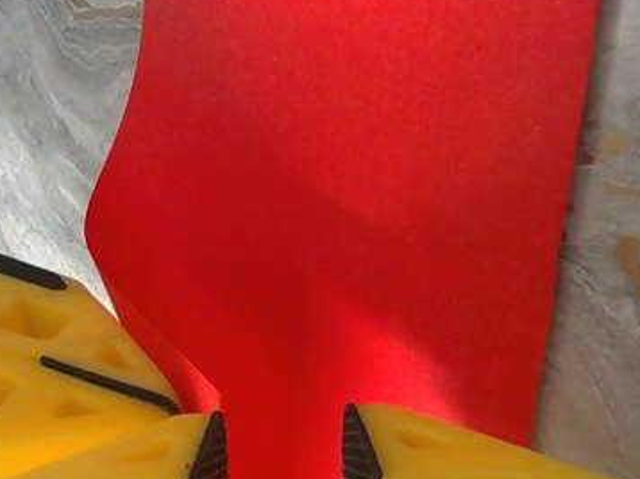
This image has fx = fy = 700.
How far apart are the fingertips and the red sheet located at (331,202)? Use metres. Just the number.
0.037
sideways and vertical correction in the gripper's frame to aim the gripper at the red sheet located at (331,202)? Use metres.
0.008 to the right, 0.020 up
